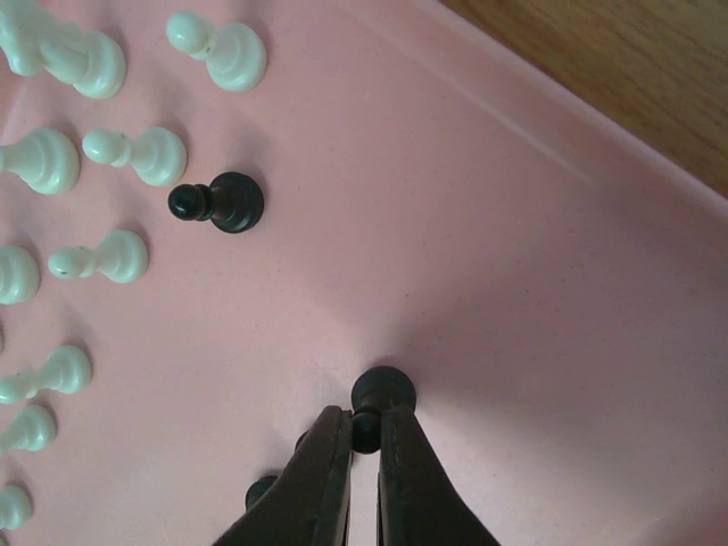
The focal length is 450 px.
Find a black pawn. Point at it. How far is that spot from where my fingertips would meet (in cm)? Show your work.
Where the fingertips would meet: pixel (369, 430), depth ≈ 9.5 cm
Black pawn: pixel (231, 201), depth ≈ 10.7 cm
Ahead = object depth - fingertip depth = 10.7 - 9.5 = 1.2 cm
Right of the fingertips ≈ -3.3 cm
Down from the fingertips ≈ -5.1 cm
Straight-line distance = sqrt(ahead^2 + right^2 + down^2) = sqrt(1.2^2 + (-3.3)^2 + (-5.1)^2) = 6.2 cm
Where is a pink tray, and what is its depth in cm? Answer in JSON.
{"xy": [466, 230], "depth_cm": 9.9}
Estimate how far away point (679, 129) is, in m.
0.085
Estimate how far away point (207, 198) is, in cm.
10.0
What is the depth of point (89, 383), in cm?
14.6
